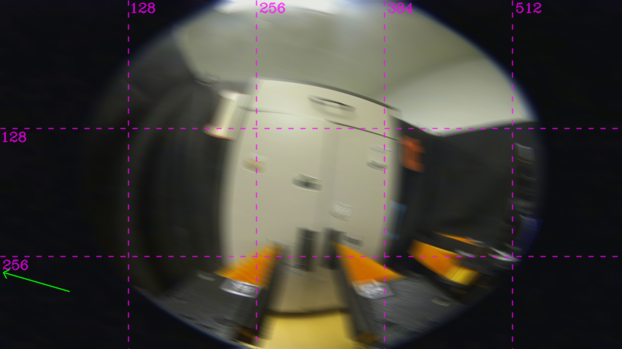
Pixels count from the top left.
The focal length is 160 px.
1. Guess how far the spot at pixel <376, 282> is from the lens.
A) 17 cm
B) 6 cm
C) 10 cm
B
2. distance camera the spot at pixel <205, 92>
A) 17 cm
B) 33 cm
A
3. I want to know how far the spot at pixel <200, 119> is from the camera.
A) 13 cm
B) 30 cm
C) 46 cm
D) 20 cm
D
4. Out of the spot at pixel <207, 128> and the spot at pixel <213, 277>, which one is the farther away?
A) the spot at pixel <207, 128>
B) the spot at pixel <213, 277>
A
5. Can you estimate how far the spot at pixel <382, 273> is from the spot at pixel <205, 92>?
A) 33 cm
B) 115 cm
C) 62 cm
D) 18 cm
A
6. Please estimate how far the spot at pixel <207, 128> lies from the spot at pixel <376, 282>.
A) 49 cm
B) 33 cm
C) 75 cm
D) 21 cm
B
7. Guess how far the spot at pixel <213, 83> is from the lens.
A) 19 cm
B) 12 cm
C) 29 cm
A
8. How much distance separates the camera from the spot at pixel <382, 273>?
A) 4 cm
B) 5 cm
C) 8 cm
C
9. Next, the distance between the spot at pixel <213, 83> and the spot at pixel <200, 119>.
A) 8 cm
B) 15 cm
A
